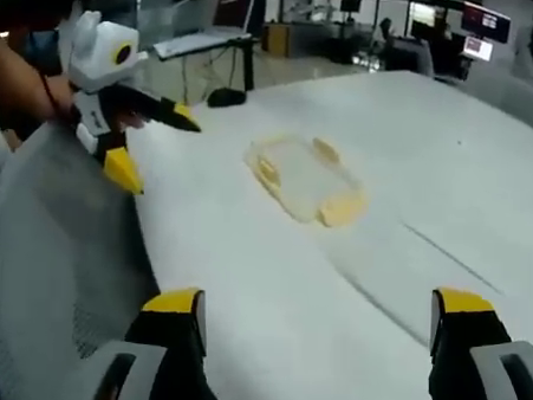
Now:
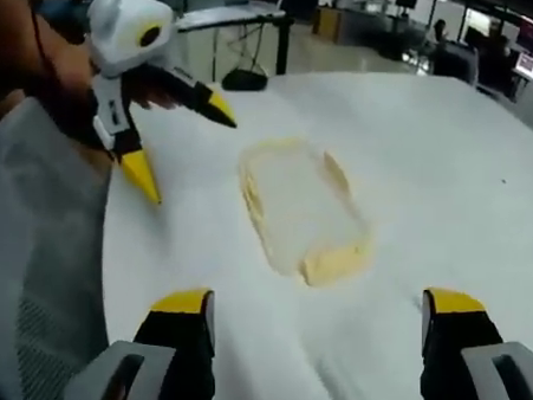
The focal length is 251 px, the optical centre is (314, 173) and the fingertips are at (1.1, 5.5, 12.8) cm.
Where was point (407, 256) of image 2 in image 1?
[395, 200]
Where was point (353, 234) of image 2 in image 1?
[350, 191]
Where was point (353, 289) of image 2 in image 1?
[361, 225]
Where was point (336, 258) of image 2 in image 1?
[344, 208]
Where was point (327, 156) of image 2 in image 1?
[317, 141]
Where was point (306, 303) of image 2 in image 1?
[327, 239]
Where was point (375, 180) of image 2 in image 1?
[356, 153]
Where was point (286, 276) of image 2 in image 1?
[306, 223]
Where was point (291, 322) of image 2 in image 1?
[321, 253]
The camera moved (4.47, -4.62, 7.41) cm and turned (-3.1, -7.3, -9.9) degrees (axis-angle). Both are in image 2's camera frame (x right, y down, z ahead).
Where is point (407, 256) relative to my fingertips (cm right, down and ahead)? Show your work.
Same point in image 1: (395, 200)
Lens distortion: too large to triangulate
Estimated depth ≈ 23.4 cm
Right of the camera ≈ 9.4 cm
Down from the camera ≈ 8.4 cm
From the fingertips = (right, down, depth) - fingertips = (9.4, 8.4, 23.4) - (1.1, 5.5, 12.8) = (8.3, 2.9, 10.6) cm
Between the fingers? no
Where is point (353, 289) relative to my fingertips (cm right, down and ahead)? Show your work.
Same point in image 1: (361, 225)
Lens distortion: too large to triangulate
Estimated depth ≈ 20.2 cm
Right of the camera ≈ 3.4 cm
Down from the camera ≈ 10.1 cm
From the fingertips = (right, down, depth) - fingertips = (3.4, 10.1, 20.2) - (1.1, 5.5, 12.8) = (2.3, 4.6, 7.4) cm
Between the fingers? no
